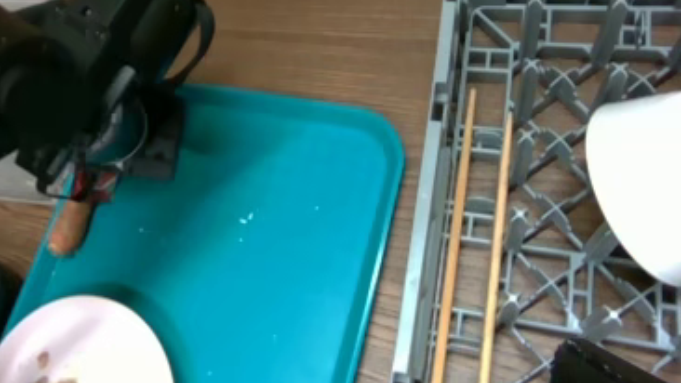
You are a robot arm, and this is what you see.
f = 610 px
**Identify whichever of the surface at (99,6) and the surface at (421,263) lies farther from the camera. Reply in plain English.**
The surface at (421,263) lies farther out.

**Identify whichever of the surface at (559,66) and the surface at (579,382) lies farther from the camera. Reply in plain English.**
The surface at (559,66) lies farther out.

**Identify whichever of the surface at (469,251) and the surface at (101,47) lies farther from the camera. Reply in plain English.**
The surface at (469,251) lies farther out.

